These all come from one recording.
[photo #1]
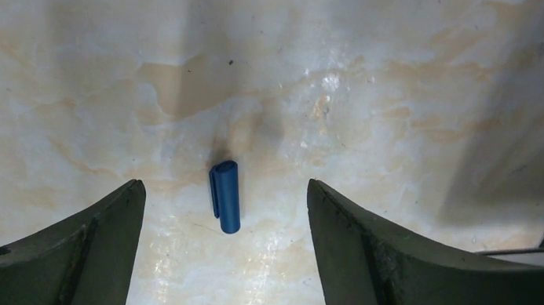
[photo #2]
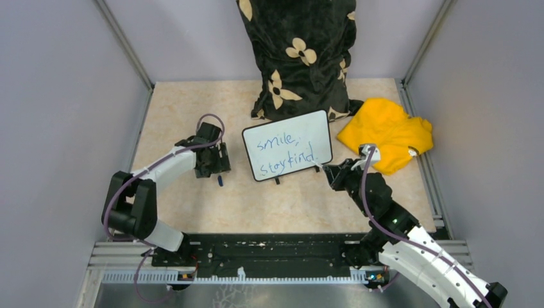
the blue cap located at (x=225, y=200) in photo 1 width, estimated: 0.6in
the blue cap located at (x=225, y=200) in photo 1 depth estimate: 6.8in
